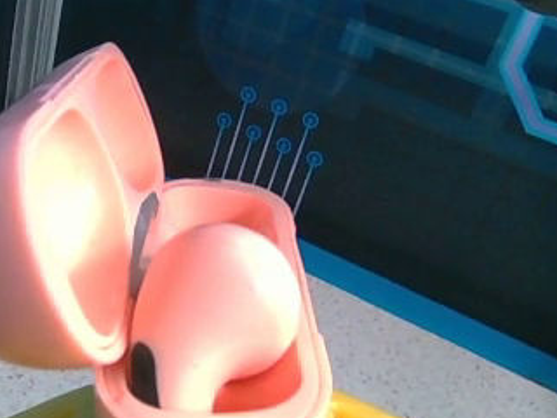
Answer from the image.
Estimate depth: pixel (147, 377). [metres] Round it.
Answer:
0.06 metres
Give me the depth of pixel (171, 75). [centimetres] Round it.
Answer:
75 centimetres
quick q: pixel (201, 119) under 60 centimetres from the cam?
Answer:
no
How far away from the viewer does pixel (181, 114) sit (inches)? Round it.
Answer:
30 inches
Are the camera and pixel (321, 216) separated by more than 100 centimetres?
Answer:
no
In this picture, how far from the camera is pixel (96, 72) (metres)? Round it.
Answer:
0.08 metres
